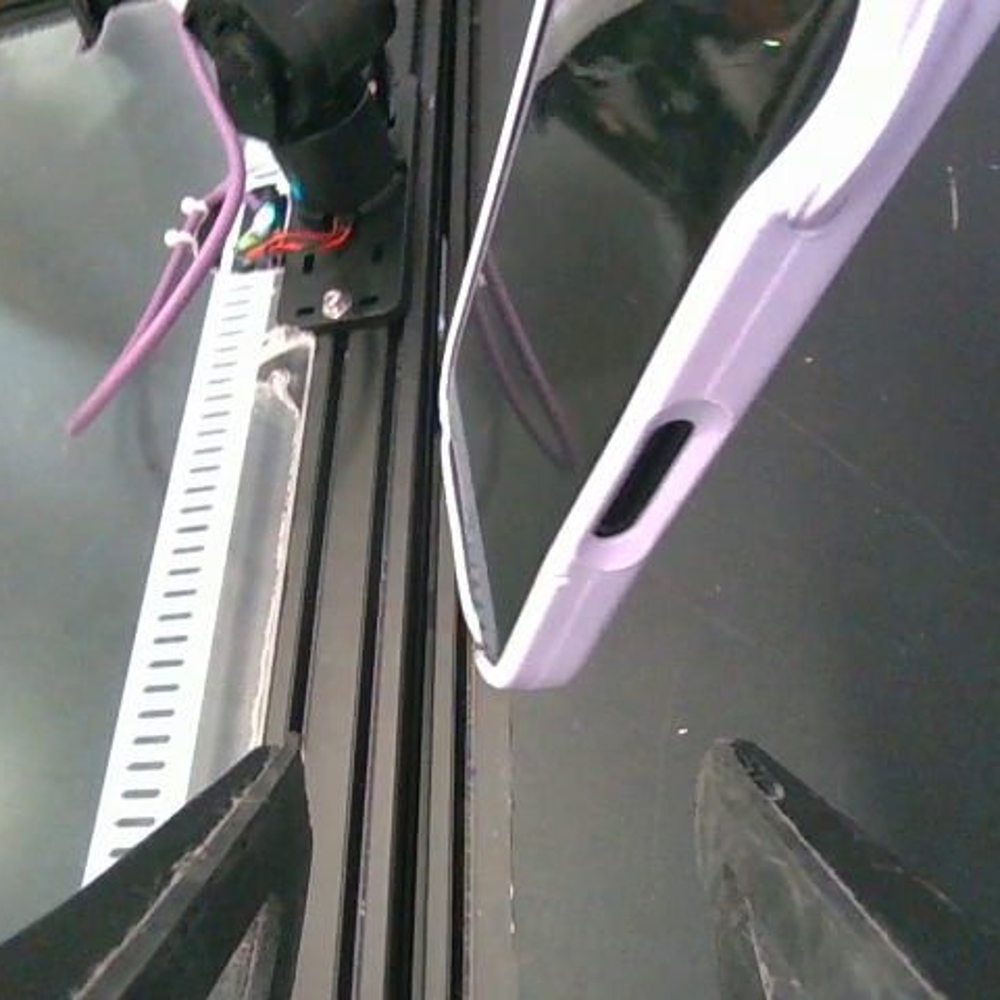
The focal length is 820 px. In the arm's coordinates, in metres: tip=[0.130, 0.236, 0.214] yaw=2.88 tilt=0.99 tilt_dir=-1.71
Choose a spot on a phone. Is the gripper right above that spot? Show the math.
Phone: at (655, 188)
Where the gripper would land: (617, 906)
Offset right in the picture: about 0.024 m
Offset up in the picture: about 0.057 m
Picture right, in the arm's axes = (cos(yaw), sin(yaw)) = (cos(2.88), sin(2.88)) = (-0.966, 0.259)
Picture up, in the arm's axes = (-sin(yaw), cos(yaw)) = (-0.259, -0.966)
Move = offset right * picture right + offset up * picture up = 0.024 * (-0.966, 0.259) + 0.057 * (-0.259, -0.966) = (-0.038, -0.049) m
Goal = tip + move = (0.130, 0.236) + (-0.038, -0.049) = (0.092, 0.187) m
Distance to move = sqrt((-0.038)^2 + (-0.049)^2) = 0.062 m
Lined up (within 0.02 m)? 0.062 >= 0.02, so no
